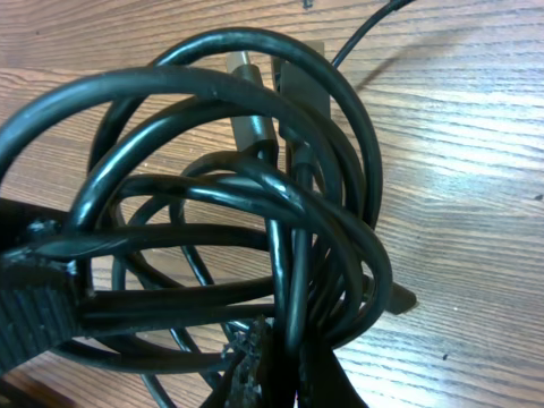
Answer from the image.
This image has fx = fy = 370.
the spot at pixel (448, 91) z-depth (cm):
24
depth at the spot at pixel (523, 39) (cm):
22
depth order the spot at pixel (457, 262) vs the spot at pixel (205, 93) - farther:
spot at pixel (457, 262)
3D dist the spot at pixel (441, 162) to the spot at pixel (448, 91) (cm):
5
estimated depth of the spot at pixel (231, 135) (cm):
31
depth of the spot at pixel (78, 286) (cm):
6
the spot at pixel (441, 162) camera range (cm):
24
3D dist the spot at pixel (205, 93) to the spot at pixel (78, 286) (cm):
4
